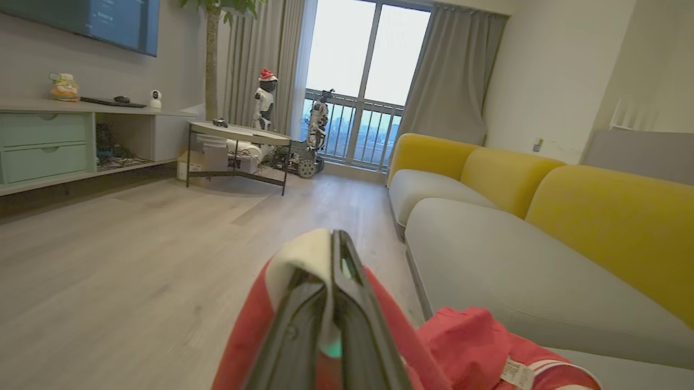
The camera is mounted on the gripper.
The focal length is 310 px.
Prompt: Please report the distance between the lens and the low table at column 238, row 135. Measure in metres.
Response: 2.126

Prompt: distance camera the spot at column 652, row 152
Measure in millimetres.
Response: 1361

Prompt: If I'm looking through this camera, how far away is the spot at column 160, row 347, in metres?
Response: 0.806

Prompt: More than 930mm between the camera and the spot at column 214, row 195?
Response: yes

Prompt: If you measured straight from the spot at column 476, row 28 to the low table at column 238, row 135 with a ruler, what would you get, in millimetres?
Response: 2870

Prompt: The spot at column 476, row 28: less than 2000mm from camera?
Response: no

